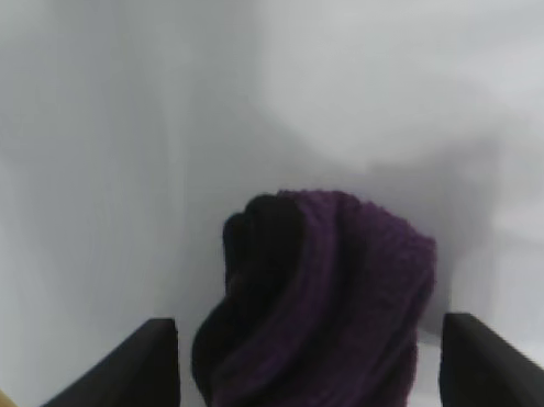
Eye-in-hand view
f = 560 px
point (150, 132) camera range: 15.1 centimetres.
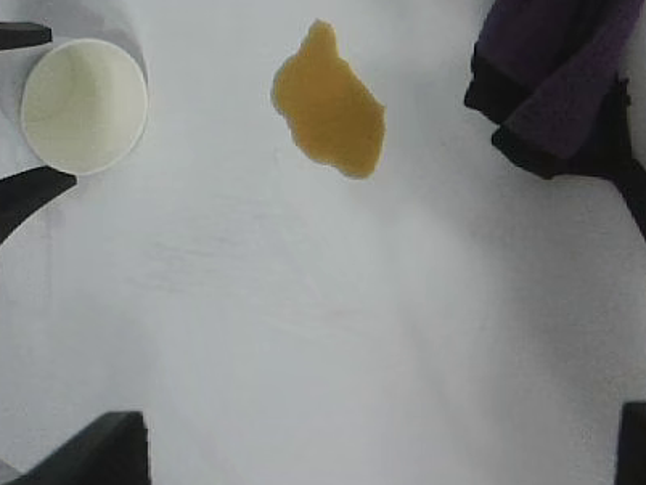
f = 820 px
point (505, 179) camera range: 31.2 centimetres.
